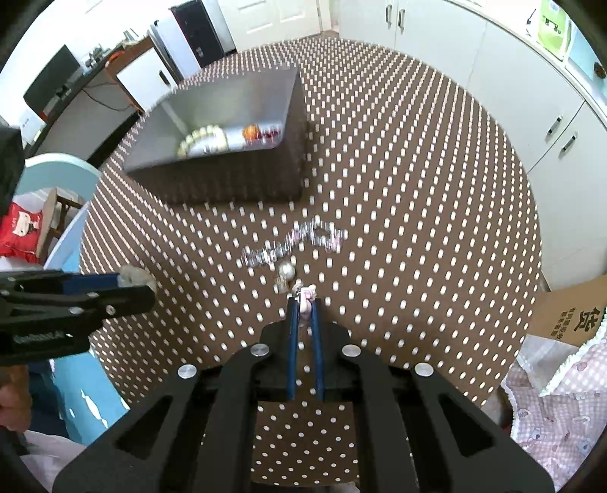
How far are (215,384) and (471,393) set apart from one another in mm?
177

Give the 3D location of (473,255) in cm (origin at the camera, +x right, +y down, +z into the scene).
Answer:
(13.3, 0.6, 14.7)

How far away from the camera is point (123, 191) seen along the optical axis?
0.225 meters

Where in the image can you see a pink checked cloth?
(566, 383)

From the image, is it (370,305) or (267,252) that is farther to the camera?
(267,252)

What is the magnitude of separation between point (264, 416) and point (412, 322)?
0.125 m

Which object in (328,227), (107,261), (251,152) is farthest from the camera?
(107,261)

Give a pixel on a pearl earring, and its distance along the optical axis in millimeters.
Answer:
[285,271], 160 millimeters

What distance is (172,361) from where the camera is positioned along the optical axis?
155mm

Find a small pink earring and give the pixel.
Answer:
(306, 296)

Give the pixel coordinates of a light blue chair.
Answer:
[57,170]

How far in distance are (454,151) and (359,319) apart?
0.182 meters

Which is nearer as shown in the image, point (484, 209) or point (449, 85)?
point (484, 209)

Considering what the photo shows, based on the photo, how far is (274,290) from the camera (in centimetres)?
16.3

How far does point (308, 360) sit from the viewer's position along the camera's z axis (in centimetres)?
14.5

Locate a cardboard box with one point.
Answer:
(568, 314)

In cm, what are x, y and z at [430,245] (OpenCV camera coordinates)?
(9.5, -0.1, 15.6)

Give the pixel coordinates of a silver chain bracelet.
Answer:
(293, 244)

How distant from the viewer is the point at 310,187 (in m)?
0.183

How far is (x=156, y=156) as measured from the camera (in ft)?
0.592

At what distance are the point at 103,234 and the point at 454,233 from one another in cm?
36.9

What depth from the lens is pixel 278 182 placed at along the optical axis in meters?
0.154

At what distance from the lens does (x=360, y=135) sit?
0.193 meters
